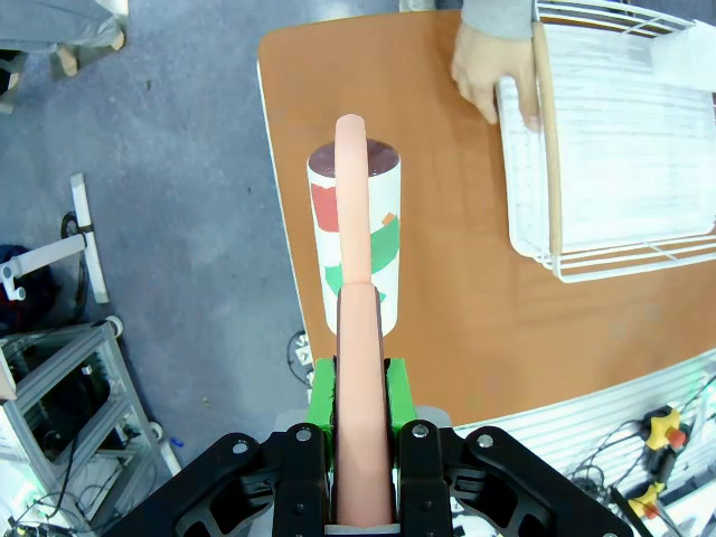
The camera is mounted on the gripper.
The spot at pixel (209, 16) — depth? 1.14 m
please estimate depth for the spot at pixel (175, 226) 1.33 m
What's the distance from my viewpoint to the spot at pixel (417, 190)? 0.50 m
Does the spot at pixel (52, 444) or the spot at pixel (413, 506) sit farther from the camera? the spot at pixel (52, 444)
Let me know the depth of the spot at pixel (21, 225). 1.30 m
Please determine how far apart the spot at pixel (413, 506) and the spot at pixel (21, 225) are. 1.90 m
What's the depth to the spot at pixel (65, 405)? 1.24 m
